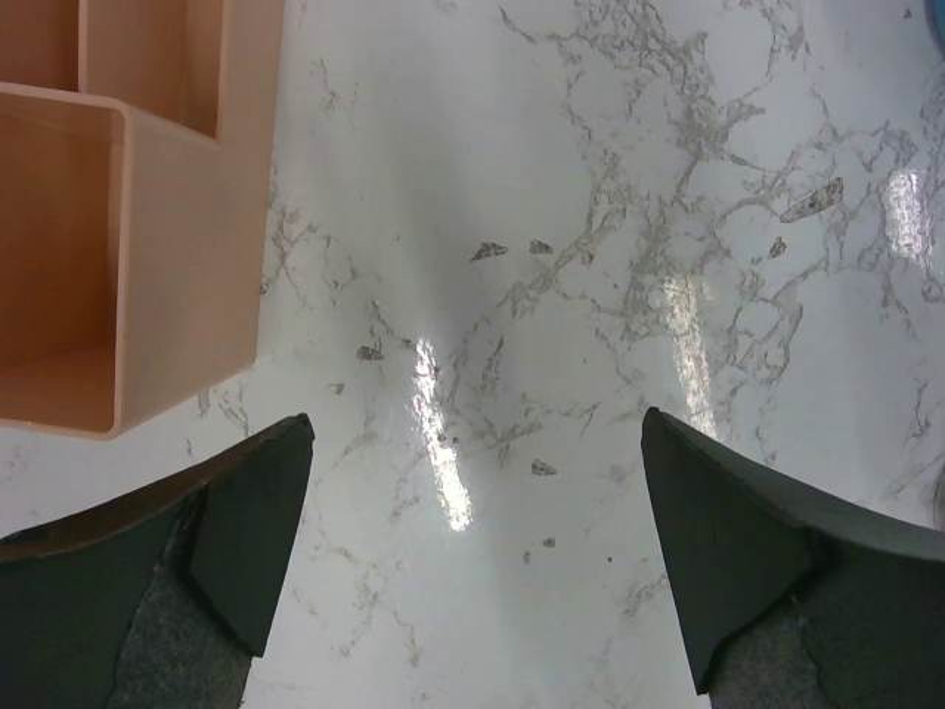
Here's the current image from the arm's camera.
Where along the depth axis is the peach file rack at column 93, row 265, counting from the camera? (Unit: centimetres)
21.9 cm.
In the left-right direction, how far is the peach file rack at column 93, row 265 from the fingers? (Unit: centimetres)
Left: 14.6 cm.
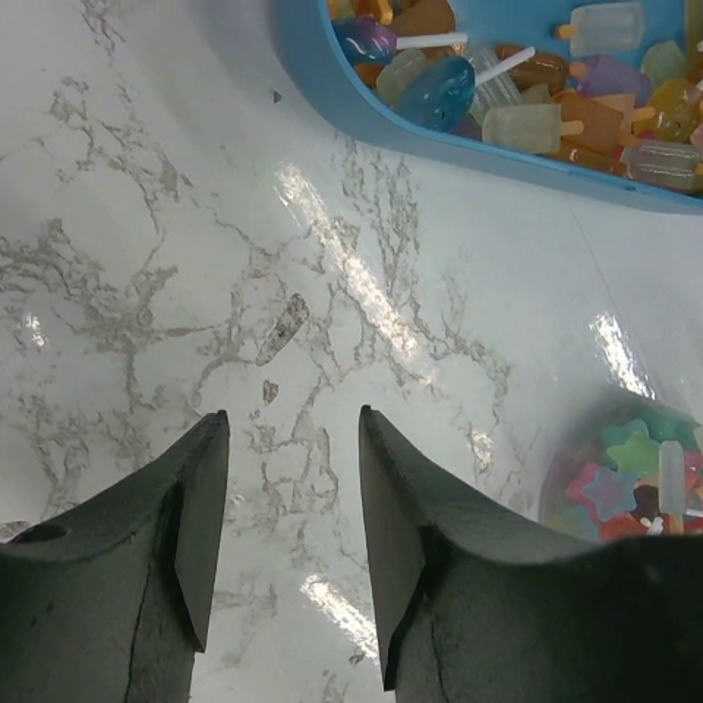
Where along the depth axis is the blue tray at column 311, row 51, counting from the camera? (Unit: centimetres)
14.5 cm.
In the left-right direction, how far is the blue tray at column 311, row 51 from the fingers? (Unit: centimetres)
Right: 0.5 cm.
